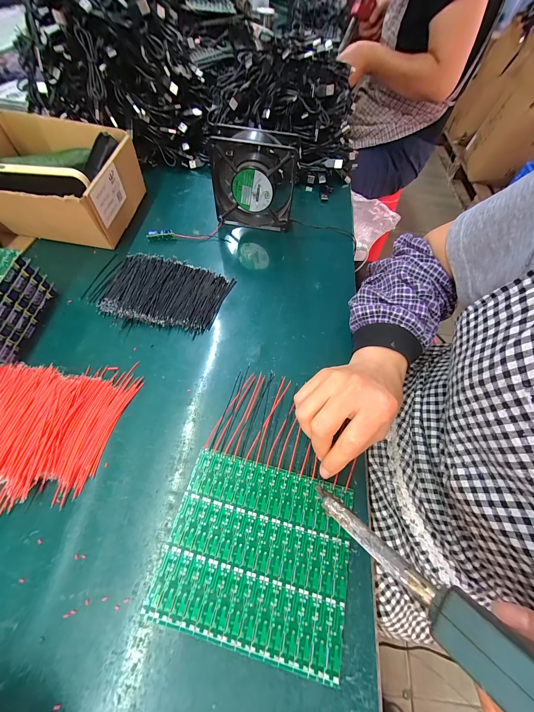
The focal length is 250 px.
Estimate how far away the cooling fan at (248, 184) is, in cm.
38.8
